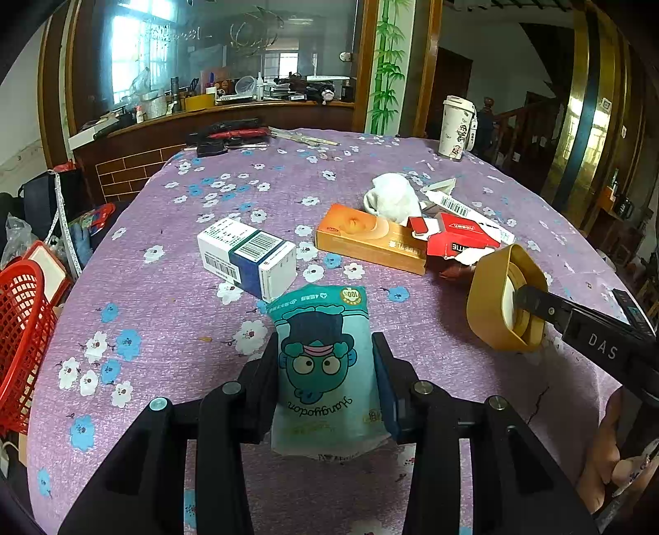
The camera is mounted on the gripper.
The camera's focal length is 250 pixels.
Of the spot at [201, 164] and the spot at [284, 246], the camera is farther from the spot at [201, 164].
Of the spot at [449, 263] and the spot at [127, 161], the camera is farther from the spot at [127, 161].
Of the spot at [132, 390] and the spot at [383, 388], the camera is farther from the spot at [132, 390].
